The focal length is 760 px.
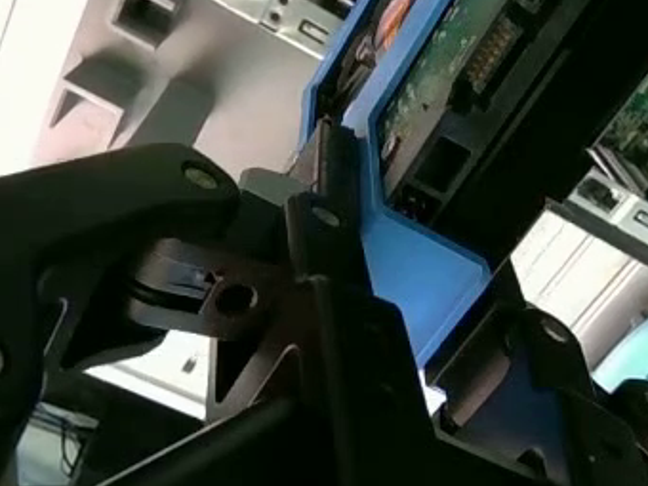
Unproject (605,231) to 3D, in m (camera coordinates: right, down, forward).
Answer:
(0.135, -0.005, 0.358)

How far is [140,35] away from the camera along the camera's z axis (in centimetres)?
42.2

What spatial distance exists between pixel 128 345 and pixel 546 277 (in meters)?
0.472

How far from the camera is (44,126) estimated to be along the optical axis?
1.595ft

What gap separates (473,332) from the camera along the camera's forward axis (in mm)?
135

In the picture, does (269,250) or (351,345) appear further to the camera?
(269,250)

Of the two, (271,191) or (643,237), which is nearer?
(271,191)

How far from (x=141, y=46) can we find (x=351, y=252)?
0.387m

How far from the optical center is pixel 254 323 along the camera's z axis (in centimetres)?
11.2

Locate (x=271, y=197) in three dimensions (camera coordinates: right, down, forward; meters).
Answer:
(-0.008, -0.007, 0.123)

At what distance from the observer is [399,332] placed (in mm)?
94

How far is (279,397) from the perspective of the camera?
9.2 centimetres

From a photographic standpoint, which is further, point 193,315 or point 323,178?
point 323,178

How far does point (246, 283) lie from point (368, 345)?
2.9 centimetres

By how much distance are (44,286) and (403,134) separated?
0.261 feet

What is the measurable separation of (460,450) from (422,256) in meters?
0.050

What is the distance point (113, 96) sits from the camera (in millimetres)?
445

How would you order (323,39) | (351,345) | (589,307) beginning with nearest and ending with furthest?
1. (351,345)
2. (323,39)
3. (589,307)

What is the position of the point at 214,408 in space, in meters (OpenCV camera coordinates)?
(-0.015, 0.023, 0.105)

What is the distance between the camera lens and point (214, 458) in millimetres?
74

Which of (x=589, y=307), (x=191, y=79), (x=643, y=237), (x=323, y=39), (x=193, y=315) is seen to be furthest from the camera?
(x=589, y=307)

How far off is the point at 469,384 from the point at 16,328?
0.079 meters

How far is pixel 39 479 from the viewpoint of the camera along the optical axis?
1.560 metres
